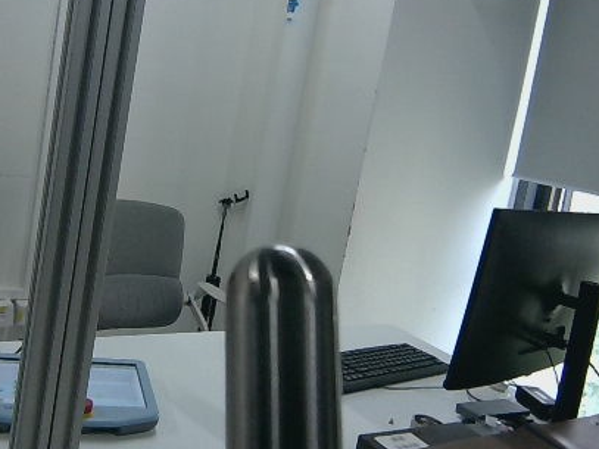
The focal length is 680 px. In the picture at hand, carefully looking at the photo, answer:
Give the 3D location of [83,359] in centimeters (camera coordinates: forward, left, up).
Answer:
(63.6, 20.4, -12.8)

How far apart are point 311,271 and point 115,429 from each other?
0.967 meters

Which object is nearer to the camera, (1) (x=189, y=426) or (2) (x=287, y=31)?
(1) (x=189, y=426)

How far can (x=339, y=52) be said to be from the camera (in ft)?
8.406

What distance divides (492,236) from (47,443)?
2.710 feet

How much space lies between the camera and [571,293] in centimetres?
139.5

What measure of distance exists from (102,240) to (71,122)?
113 mm

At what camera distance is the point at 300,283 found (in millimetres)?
115

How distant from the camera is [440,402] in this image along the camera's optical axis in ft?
4.548

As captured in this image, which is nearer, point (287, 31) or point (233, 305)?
point (233, 305)

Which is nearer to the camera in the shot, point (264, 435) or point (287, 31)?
point (264, 435)

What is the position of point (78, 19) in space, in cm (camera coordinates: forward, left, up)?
(54.8, 18.3, 17.0)

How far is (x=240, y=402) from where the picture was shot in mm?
114

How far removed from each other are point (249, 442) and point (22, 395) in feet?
1.895

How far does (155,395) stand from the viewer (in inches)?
45.61

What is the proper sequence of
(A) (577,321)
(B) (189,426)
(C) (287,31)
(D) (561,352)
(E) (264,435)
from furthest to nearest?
(C) (287,31), (D) (561,352), (A) (577,321), (B) (189,426), (E) (264,435)

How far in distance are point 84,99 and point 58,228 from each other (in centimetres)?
11.8

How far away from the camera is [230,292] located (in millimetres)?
119

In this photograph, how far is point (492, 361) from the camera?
4.178ft

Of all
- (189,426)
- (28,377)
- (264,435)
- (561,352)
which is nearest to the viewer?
(264,435)

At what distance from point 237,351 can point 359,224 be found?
2352mm

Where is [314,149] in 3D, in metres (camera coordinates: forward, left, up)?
(2.640, -0.056, 0.289)

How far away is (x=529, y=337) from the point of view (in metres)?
1.331
